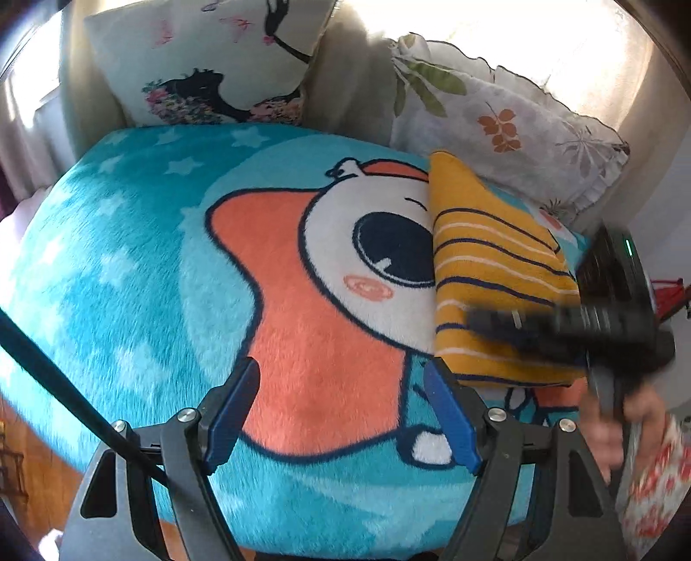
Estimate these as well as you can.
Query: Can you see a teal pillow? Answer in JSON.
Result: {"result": false}
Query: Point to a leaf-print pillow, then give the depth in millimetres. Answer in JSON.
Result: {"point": [496, 125], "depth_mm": 285}
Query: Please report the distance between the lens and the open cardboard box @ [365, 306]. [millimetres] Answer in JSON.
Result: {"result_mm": null}
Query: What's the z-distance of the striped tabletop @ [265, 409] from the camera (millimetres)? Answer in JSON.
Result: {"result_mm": null}
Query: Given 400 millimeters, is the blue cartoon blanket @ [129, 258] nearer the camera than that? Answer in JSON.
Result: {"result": true}
